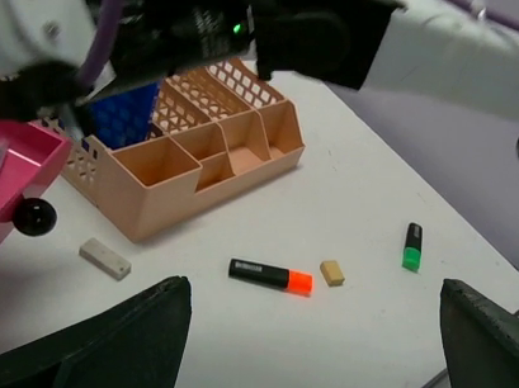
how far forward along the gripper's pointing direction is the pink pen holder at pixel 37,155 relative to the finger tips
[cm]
24.2
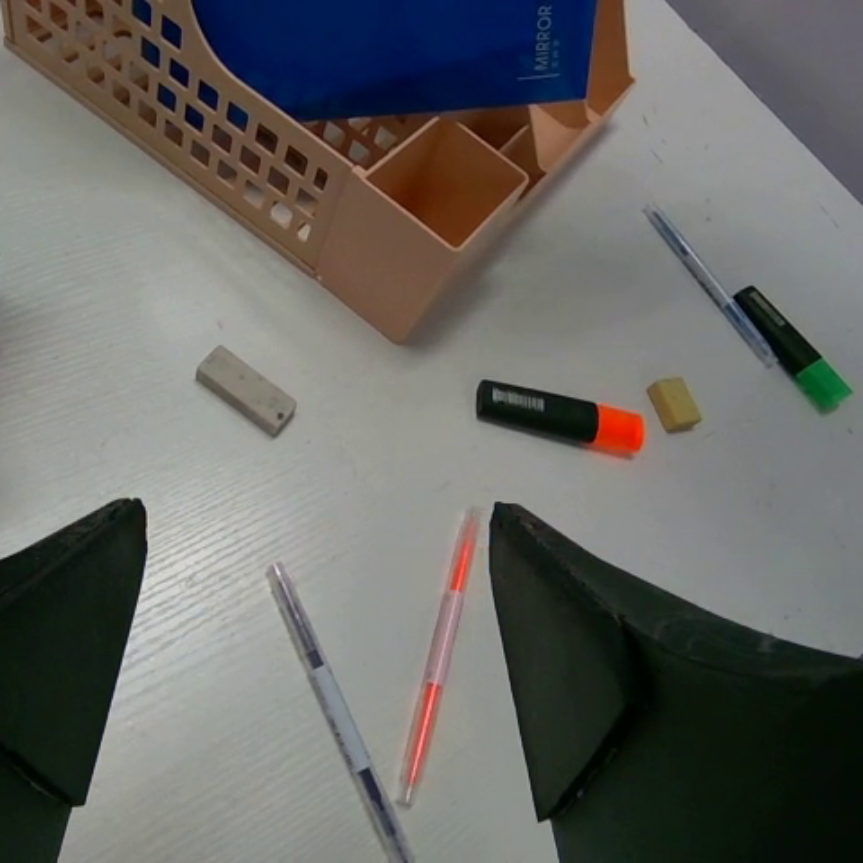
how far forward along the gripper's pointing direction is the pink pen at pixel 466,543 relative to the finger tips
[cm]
11.6
